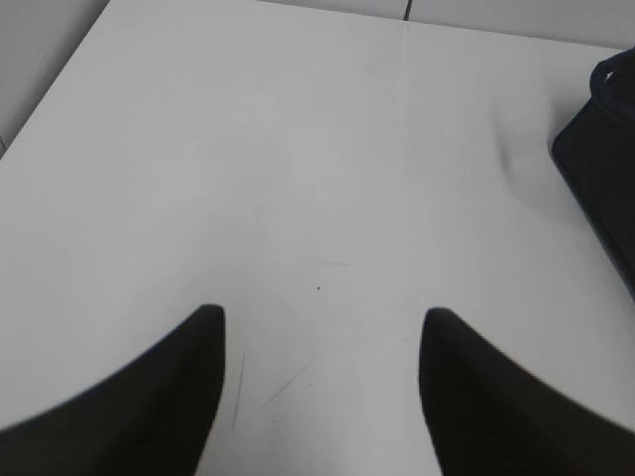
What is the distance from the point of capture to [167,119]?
51.3 centimetres

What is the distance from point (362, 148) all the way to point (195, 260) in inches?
8.45

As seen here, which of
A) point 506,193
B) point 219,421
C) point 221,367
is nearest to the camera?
point 221,367

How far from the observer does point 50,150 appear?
1.539 ft

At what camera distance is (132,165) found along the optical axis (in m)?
0.47

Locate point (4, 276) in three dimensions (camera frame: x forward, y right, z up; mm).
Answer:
(379, -241, -42)

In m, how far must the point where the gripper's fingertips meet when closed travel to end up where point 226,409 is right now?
0.24

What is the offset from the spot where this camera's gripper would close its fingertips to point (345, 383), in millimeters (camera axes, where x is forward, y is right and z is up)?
(229, 18, -84)

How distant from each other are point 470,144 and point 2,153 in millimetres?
484

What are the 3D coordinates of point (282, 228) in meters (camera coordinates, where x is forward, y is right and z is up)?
(0.435, -0.032, -0.006)

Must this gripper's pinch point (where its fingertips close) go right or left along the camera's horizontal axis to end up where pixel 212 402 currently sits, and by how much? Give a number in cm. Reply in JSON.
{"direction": "left", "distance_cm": 2.6}

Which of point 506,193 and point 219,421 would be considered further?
point 506,193

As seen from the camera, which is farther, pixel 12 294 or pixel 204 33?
pixel 204 33

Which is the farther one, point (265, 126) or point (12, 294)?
point (265, 126)

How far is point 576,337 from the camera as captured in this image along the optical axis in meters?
0.39

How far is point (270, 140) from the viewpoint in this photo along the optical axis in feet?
1.67

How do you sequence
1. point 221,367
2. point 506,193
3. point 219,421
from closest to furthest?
1. point 221,367
2. point 219,421
3. point 506,193

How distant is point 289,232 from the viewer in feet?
1.42

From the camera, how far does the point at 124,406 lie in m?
0.07

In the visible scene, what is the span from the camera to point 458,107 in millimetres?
576

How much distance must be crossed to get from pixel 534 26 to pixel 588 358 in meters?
0.51

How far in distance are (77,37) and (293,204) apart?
37.3cm

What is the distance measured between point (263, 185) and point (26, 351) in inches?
9.12

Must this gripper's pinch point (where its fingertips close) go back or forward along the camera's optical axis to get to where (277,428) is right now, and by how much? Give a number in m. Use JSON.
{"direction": "forward", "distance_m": 0.205}

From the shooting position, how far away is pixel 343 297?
1.297 feet

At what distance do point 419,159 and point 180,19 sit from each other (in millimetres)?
373

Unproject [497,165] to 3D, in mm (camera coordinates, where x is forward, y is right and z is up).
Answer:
(516, 190, 60)
